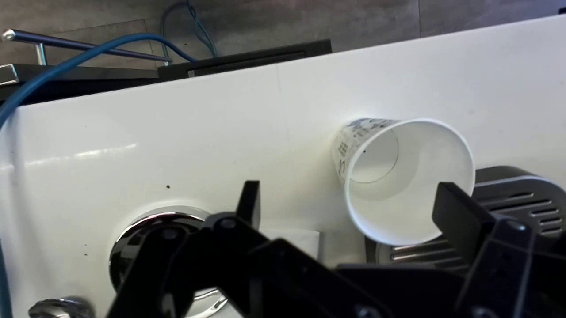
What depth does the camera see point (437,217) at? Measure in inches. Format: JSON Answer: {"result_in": 6.2}
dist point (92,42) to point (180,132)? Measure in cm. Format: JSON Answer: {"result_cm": 104.1}
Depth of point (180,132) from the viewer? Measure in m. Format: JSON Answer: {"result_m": 0.307}
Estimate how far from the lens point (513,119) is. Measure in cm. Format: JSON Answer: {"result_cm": 32.6}
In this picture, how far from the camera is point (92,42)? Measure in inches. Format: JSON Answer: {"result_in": 43.4}
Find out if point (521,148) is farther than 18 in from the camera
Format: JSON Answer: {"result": false}
